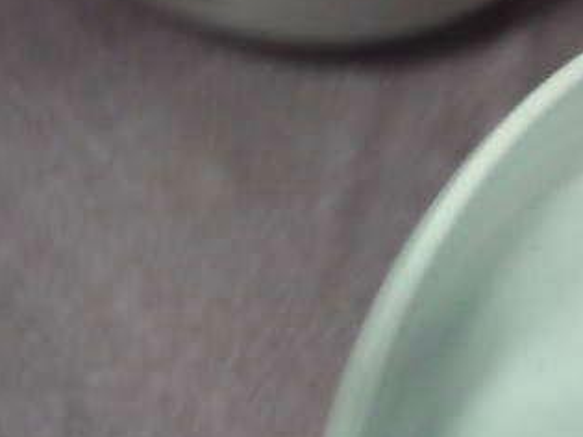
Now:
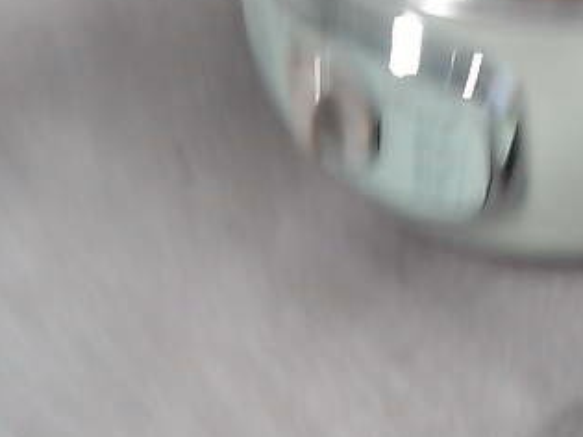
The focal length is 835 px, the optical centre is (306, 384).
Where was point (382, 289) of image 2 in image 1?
[89, 49]
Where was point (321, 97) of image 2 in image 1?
out of view
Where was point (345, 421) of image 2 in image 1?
[40, 183]
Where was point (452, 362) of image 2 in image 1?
[156, 134]
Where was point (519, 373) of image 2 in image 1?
[220, 153]
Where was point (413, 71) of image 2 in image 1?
out of view
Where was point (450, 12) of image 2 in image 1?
out of view
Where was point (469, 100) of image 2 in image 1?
out of view
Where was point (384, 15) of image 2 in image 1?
out of view
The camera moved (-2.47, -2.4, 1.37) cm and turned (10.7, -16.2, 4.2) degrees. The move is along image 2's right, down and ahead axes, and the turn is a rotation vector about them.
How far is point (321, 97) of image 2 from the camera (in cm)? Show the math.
Match in image 1: out of view, so can't triangulate
Depth by eye ≈ 25.7 cm
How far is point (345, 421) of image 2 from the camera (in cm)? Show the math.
Match in image 1: (40, 183)
Lens distortion: small
With the camera's turn undone = (40, 183) rotated by (-10.7, 16.2, -4.2) degrees = (281, 359)
Shift in x = 281 - 345 = -64 px
Pixels from centre = 281 - 306 = -25 px
Depth = (focal length · move right - pixels from centre · move ahead) / shift = (835 · (-2.47) - (-25) · 1.37) / (-64) = (-2062.45 - (-34.25)) / (-64) = -2028.2 / (-64) = 31.7 cm
